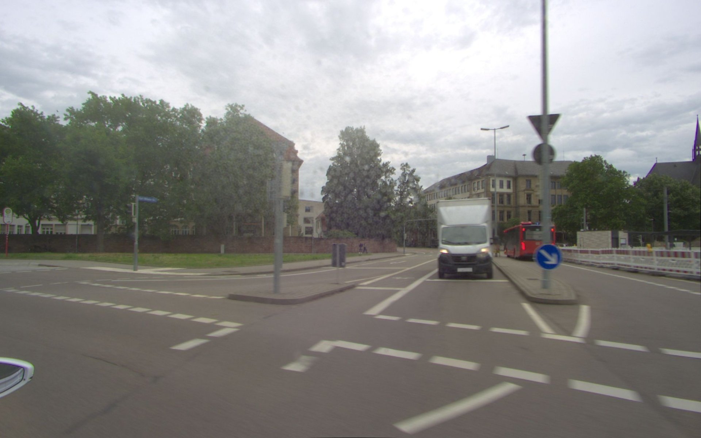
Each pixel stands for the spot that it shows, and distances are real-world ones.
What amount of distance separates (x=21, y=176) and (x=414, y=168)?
53.3 m

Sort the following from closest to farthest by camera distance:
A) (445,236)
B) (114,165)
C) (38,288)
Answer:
(38,288) → (445,236) → (114,165)

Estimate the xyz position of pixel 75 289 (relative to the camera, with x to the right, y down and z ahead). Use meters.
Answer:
(-8.07, 1.79, 10.49)

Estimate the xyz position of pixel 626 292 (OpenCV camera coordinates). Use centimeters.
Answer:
(762, 177, 991)

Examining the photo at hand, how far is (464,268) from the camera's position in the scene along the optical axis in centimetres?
1320

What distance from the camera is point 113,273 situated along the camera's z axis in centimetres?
1571

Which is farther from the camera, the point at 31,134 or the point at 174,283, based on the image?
the point at 31,134

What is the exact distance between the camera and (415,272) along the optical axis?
18073 mm

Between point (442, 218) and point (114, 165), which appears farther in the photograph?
point (114, 165)

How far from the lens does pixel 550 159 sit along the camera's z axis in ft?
31.3

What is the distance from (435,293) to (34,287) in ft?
39.0

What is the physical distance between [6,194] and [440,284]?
48458 millimetres

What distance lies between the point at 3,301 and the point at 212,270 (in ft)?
32.2

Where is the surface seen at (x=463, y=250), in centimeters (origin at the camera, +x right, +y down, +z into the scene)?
(424, 88, 1346)

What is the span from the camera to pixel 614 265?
68.2 ft

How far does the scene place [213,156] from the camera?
50164 millimetres

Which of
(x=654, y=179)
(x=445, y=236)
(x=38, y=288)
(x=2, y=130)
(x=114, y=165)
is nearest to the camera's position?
(x=38, y=288)

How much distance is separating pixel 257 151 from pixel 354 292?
1545 inches

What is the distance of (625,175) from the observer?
76.5 metres

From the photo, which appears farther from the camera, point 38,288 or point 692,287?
point 692,287

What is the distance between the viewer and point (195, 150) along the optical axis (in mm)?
42557

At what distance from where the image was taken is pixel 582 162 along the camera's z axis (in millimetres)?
79769

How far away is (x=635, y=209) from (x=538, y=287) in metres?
83.3
